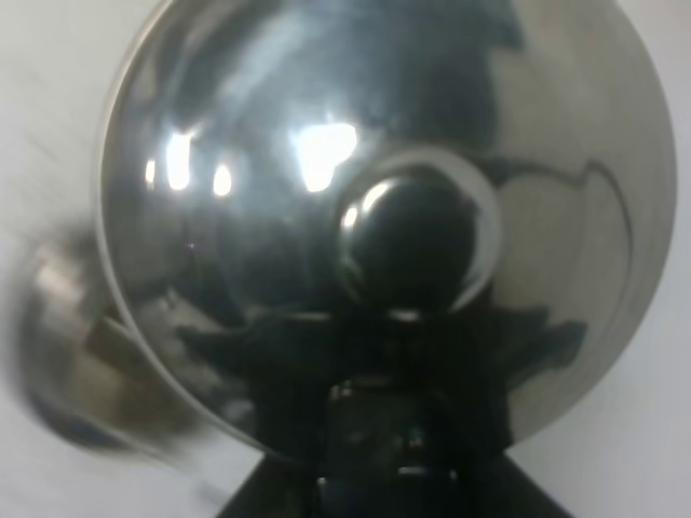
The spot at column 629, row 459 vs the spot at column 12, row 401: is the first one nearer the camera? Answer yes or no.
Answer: No
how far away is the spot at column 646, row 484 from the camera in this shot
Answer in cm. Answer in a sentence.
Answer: The depth at the spot at column 646, row 484 is 38.2 centimetres.
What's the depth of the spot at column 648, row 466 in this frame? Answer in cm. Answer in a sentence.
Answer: The spot at column 648, row 466 is at a depth of 38.1 centimetres.
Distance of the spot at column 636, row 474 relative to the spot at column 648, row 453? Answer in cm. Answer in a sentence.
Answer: Measured in 3D, the distance from the spot at column 648, row 453 to the spot at column 636, row 474 is 1.4 centimetres.
